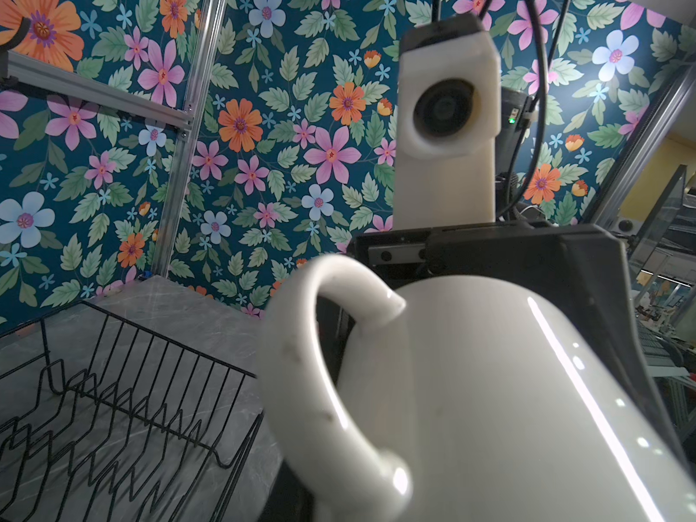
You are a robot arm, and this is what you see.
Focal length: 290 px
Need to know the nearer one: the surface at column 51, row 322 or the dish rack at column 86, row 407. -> dish rack at column 86, row 407
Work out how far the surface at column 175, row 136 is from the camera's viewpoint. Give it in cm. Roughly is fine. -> 72
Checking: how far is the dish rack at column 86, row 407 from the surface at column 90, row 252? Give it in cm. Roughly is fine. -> 31
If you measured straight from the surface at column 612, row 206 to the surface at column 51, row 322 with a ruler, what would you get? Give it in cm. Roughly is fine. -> 123
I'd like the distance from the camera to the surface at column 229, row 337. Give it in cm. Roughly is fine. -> 71
